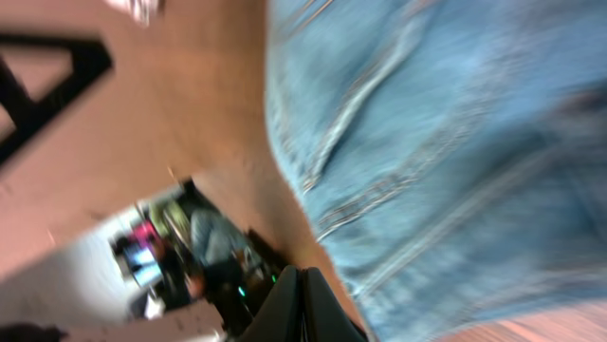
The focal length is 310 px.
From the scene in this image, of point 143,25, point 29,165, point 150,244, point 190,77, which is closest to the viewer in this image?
point 190,77

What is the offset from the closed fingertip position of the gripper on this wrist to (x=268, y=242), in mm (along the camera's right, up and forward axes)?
(-62, -107, 502)

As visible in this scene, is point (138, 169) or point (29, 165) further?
point (138, 169)

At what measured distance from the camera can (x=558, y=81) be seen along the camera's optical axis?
0.416ft

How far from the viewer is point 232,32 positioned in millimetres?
338

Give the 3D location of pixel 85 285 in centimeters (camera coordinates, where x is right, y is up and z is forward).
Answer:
(-279.9, -150.5, 396.3)

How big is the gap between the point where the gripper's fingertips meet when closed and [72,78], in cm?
12.6

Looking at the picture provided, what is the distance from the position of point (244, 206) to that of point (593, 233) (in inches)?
21.56

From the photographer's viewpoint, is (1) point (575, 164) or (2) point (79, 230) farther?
(2) point (79, 230)

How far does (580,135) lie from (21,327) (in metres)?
0.46

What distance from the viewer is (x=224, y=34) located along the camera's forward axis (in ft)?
1.16

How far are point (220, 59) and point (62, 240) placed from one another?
0.77 meters

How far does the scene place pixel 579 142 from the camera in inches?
5.15

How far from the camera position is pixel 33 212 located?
763mm

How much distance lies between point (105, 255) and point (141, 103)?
404.5cm

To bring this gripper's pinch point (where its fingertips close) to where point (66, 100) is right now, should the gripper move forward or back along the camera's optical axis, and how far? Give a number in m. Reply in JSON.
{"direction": "forward", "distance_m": 0.035}

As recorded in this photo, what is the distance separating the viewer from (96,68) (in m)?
0.13

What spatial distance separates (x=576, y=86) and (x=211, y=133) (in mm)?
530

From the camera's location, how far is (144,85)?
82.7cm

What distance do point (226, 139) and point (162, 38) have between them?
228mm

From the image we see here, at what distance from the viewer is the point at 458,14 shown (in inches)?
5.80

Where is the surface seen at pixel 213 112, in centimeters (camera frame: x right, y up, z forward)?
(-14.5, 9.5, 51.4)

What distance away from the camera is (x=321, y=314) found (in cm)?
6.3

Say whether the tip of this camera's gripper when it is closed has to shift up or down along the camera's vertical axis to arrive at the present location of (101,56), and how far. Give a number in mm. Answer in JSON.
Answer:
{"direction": "up", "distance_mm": 85}

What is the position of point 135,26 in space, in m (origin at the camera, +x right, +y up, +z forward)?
(-0.369, 0.319, 0.679)

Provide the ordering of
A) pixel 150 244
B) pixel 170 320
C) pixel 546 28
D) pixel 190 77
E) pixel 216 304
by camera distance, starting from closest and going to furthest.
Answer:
pixel 546 28 < pixel 170 320 < pixel 216 304 < pixel 190 77 < pixel 150 244

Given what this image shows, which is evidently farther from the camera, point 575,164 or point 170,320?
point 170,320
